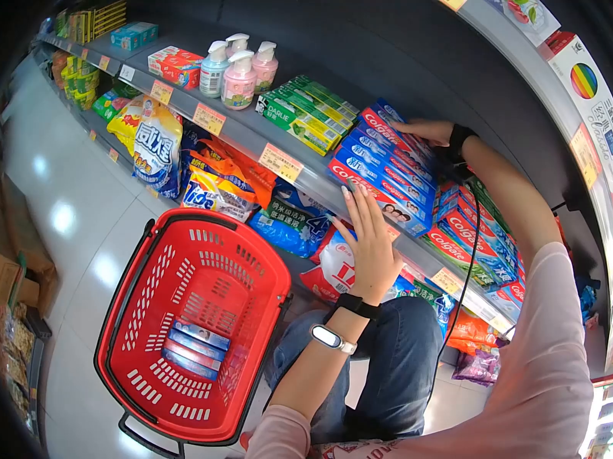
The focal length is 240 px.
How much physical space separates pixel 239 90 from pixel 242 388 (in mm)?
503

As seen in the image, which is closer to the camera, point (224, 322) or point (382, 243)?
point (382, 243)

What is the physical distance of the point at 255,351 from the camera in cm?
39.4

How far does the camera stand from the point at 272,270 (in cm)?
46.6

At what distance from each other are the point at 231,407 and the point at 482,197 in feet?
2.006

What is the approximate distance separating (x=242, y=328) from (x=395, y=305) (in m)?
0.404

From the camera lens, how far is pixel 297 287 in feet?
2.388

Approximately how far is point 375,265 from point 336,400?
0.234m

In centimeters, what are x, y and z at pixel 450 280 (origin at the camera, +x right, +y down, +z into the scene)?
(26.5, 9.5, 37.0)

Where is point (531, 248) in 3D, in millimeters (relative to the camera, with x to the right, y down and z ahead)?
(251, 20, 172)

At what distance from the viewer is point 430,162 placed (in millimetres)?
387

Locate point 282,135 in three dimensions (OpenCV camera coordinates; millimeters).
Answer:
(-40, -148, 351)

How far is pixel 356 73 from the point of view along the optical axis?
0.499 meters

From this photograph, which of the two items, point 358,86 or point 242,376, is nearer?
point 242,376

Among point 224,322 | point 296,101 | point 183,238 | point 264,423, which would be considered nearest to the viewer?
point 264,423

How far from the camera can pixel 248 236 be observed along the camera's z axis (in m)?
0.473

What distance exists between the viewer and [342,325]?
0.986 feet

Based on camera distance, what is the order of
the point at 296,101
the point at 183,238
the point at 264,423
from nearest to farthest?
the point at 264,423 → the point at 296,101 → the point at 183,238

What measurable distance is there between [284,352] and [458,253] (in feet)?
1.116

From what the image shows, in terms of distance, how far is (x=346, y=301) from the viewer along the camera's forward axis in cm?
31.8

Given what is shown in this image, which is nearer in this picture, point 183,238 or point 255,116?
point 255,116

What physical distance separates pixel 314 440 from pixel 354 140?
0.492 metres

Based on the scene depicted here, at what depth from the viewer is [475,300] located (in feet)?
1.242
